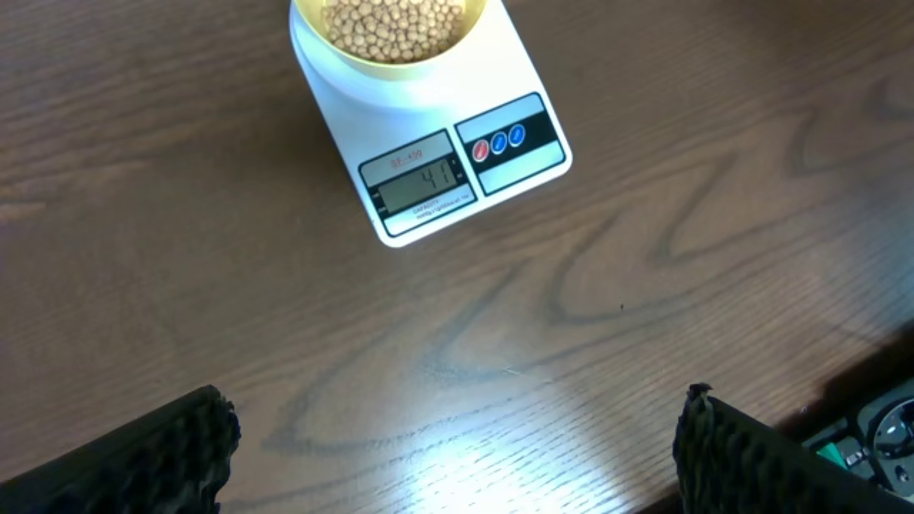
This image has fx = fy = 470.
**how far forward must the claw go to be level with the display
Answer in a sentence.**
Along the gripper's pointing direction, the display lies ahead of the fingertips by 0.242 m.

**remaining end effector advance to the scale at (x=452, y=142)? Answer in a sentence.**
Along the tool axis, the scale sits beyond the tool tip by 0.256 m.

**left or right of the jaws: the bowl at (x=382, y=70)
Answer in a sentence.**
The side of the gripper that the bowl is on is the left.

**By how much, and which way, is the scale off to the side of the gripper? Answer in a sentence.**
The left-right offset of the scale with respect to the end effector is 0.006 m left.

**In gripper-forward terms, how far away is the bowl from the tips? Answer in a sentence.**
The axial distance from the jaws to the bowl is 0.218 m.

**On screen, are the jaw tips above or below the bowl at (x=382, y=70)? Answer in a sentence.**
The jaw tips appear below the bowl at (x=382, y=70) in the image.

